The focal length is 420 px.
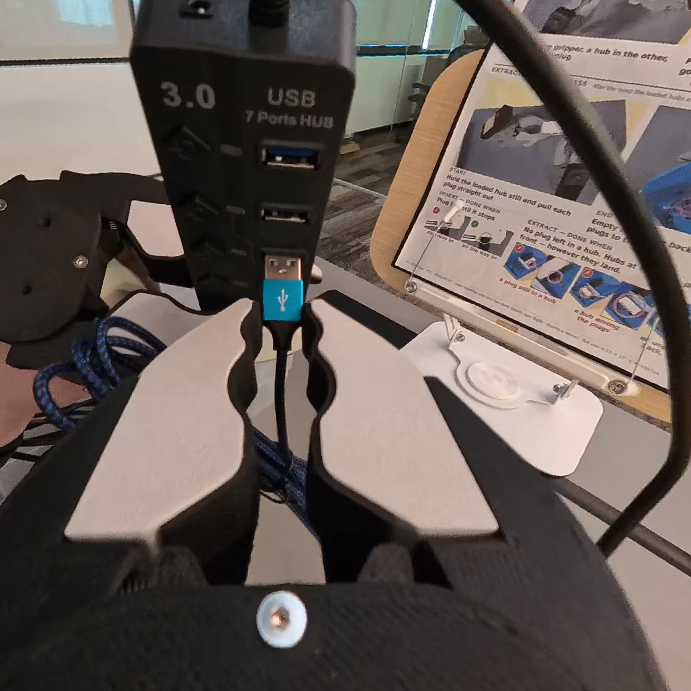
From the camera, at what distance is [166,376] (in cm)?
9.1

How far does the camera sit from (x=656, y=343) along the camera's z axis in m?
0.365

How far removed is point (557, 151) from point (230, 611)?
0.429 meters

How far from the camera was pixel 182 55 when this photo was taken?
0.254 ft

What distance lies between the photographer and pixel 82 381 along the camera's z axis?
15.3cm

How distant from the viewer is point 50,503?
0.063m

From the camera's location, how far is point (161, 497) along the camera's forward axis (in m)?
0.066

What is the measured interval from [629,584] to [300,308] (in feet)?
1.360

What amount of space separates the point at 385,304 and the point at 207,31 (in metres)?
0.596

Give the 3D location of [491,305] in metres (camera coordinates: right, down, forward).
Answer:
(0.131, -0.039, 0.418)

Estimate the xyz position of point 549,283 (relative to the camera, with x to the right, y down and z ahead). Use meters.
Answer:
(0.173, -0.057, 0.397)

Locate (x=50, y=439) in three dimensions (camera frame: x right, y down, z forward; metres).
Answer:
(-0.276, 0.087, 0.356)

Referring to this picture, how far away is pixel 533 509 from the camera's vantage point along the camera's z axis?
0.073 metres

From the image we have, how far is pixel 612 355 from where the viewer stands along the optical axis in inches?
14.84

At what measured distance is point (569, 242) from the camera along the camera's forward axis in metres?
0.387
